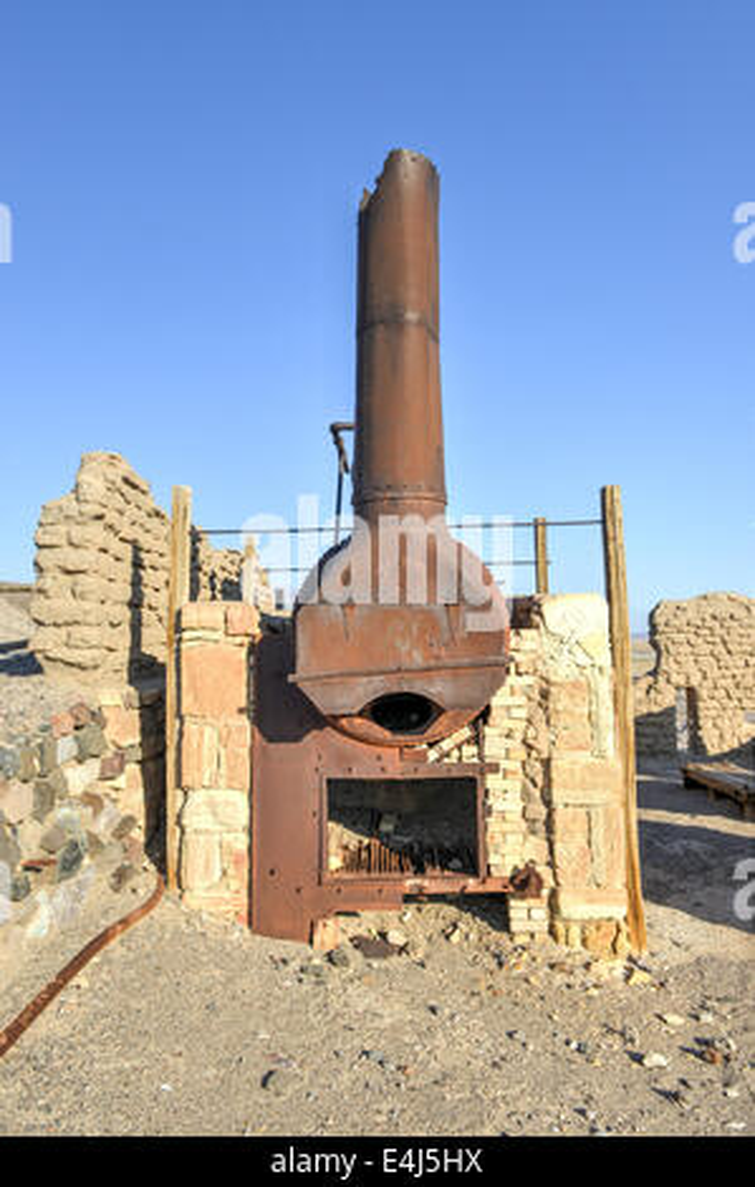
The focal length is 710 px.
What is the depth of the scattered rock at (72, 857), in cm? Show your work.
Opposite edges: (75, 838), (66, 879)
Actual span ≈ 23.8 cm
Apparent span = √((75 − 66)² + (879 − 838)²) = 42 px
Distance = focal length × actual span ÷ apparent span = 710 × 23.8 ÷ 42 = 402.3 cm
